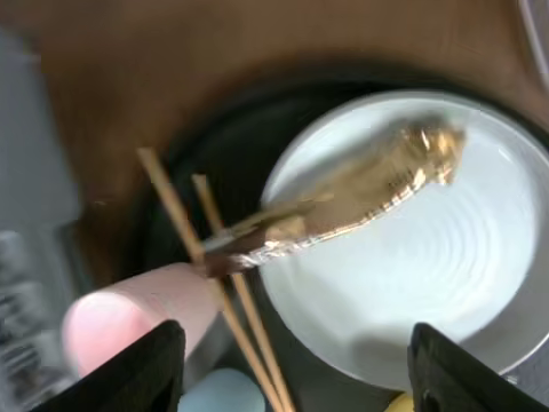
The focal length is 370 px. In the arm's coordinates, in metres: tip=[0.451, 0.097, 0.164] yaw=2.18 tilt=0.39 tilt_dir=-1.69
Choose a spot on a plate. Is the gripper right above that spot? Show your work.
Plate: pixel (435, 276)
Where the gripper would land: (364, 222)
Offset right in the picture ≈ 0.046 m
Offset up in the picture ≈ -0.038 m
Picture right, in the arm's axes = (cos(yaw), sin(yaw)) = (cos(2.18), sin(2.18)) = (-0.572, 0.820)
Picture up, in the arm's axes = (-sin(yaw), cos(yaw)) = (-0.820, -0.572)
Move = offset right × picture right + offset up × picture up = 0.046 × (-0.572, 0.820) + (-0.038) × (-0.820, -0.572) = (0.005, 0.059) m
Target = tip + move = (0.451, 0.097) + (0.005, 0.059) = (0.456, 0.156) m
Length of the move = √(0.005² + 0.059²) = 0.059 m
Lined up (within 0.02 m)? 0.059 ≥ 0.02, so no
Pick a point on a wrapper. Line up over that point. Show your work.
Wrapper: pixel (355, 195)
Where the gripper would land: (364, 222)
Offset right in the picture ≈ -0.008 m
Offset up in the picture ≈ 0.017 m
Picture right, in the arm's axes = (cos(yaw), sin(yaw)) = (cos(2.18), sin(2.18)) = (-0.572, 0.820)
Picture up, in the arm's axes = (-sin(yaw), cos(yaw)) = (-0.820, -0.572)
Move = offset right × picture right + offset up × picture up = -0.008 × (-0.572, 0.820) + 0.017 × (-0.820, -0.572) = (-0.009, -0.016) m
Target = tip + move = (0.451, 0.097) + (-0.009, -0.016) = (0.442, 0.081) m
Length of the move = √((-0.009)² + (-0.016)²) = 0.018 m
Lined up to begin with (within 0.02 m)? 0.018 < 0.02, so yes
